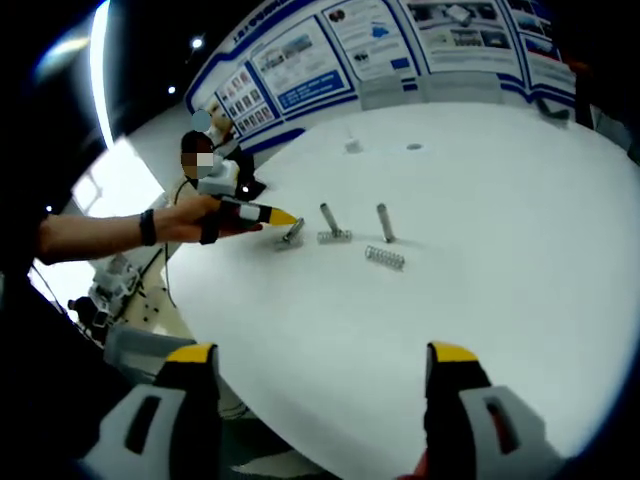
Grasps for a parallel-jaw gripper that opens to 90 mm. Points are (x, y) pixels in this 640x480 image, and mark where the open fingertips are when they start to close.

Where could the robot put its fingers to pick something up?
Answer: [[319, 233], [342, 210]]

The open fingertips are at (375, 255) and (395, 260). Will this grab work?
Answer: No

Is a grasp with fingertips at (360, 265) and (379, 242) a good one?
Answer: No

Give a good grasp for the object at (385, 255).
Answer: [[359, 249], [413, 267]]

